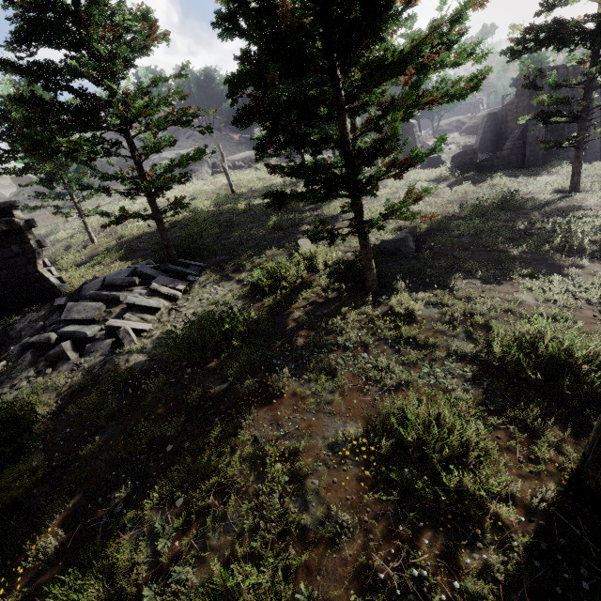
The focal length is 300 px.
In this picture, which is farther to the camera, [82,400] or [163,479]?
[82,400]

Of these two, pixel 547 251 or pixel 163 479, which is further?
pixel 547 251

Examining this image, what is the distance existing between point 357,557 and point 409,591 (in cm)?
60

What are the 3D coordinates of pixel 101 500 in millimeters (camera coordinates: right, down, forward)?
(-3230, 3260, 4887)

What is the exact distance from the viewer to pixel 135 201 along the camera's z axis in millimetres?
30484

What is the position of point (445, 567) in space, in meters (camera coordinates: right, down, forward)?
(1.62, 2.98, 3.35)

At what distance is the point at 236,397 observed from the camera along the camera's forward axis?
6.08 m

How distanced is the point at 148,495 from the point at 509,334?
6985 mm

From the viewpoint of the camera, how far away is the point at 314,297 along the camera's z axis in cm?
895

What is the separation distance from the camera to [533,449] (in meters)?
4.40

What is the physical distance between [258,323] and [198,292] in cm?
381

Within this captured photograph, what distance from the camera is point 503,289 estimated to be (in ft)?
25.8

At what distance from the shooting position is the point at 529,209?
13.5 m

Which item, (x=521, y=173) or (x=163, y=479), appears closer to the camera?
(x=163, y=479)

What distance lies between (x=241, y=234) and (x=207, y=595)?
1485 cm

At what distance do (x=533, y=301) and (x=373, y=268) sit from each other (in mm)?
3848

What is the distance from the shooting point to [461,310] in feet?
23.9

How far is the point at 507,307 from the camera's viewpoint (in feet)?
22.9

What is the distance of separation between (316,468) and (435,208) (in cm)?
1444

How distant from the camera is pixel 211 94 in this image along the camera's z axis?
218ft

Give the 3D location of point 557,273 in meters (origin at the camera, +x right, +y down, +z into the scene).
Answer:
(7.23, -0.75, 8.46)

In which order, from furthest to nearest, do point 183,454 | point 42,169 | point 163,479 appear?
point 42,169 > point 183,454 > point 163,479

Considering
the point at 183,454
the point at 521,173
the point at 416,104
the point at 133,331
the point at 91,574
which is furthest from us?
the point at 521,173
